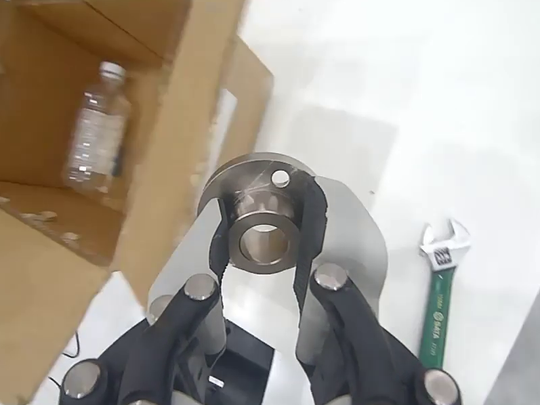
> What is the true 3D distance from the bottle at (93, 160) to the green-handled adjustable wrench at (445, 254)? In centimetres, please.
Just about 45.1 centimetres.
